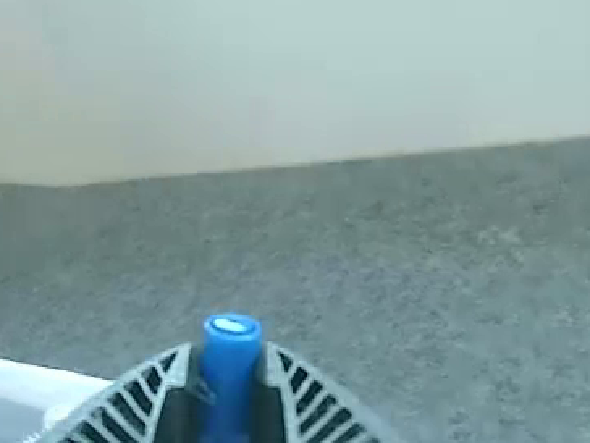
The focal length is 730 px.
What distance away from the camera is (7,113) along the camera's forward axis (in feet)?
2.269

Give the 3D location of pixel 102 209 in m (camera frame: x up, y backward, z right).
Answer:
(0.011, -0.648, -0.173)

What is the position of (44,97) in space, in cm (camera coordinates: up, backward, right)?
(11.3, -65.8, -22.9)

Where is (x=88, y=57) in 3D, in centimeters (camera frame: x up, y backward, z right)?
(13.7, -60.2, -17.2)

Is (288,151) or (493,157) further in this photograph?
(288,151)

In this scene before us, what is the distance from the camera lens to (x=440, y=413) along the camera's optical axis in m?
0.363

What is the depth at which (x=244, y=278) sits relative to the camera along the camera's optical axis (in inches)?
19.61

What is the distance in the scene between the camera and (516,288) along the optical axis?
406 mm

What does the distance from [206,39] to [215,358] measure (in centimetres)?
45.6

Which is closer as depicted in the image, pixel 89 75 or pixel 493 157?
pixel 493 157

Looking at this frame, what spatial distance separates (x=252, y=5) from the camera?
51.2cm

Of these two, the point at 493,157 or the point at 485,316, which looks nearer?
the point at 485,316

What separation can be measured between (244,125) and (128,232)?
5.18 inches

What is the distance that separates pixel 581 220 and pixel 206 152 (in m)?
0.322

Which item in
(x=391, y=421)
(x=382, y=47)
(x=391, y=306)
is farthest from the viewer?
(x=382, y=47)

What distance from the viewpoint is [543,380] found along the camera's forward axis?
357 millimetres

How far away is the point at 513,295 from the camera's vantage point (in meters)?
0.404

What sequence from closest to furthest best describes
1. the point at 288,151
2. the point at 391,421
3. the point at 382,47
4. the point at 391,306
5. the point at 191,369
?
the point at 191,369, the point at 391,421, the point at 391,306, the point at 382,47, the point at 288,151

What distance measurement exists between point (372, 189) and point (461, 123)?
0.078 metres

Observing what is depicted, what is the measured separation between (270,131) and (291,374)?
47.9 cm

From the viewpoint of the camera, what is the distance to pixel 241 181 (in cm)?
59.5

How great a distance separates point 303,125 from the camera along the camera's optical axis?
1.880 ft

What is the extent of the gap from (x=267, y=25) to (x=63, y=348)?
27.2 centimetres
